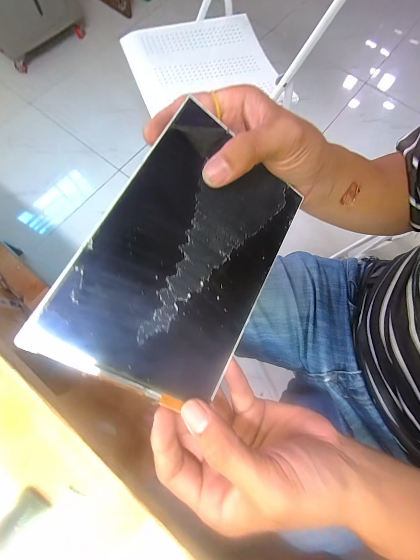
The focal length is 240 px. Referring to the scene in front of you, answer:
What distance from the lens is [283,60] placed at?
1389mm

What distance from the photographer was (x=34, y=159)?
39.53 inches

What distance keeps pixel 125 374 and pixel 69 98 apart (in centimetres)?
138.2

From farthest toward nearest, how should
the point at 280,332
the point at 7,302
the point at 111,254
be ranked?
the point at 7,302 > the point at 280,332 > the point at 111,254

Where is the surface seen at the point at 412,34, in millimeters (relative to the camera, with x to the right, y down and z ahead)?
(1447, -1758, 1732)

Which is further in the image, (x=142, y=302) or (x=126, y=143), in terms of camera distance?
(x=126, y=143)

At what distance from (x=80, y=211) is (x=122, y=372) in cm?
95.9

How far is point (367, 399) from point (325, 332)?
0.094 m

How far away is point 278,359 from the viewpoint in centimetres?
40.8

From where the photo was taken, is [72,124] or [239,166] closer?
[239,166]

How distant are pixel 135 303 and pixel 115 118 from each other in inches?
49.95

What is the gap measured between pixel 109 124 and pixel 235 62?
660 millimetres

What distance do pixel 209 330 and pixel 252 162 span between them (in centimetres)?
11.1

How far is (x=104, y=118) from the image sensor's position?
1.085 meters

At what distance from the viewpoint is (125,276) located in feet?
0.464

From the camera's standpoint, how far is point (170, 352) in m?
0.149

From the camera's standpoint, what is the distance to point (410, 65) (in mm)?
1644

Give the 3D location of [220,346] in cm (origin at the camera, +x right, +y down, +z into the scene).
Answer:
(0.7, 4.4, 16.1)

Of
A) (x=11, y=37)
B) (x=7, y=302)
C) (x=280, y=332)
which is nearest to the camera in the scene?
(x=280, y=332)

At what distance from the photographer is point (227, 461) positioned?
126 millimetres

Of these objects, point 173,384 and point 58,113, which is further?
point 58,113

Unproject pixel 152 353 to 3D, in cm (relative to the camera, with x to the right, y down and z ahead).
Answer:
(-3.4, 4.4, 14.4)

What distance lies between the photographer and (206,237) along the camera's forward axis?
163 millimetres
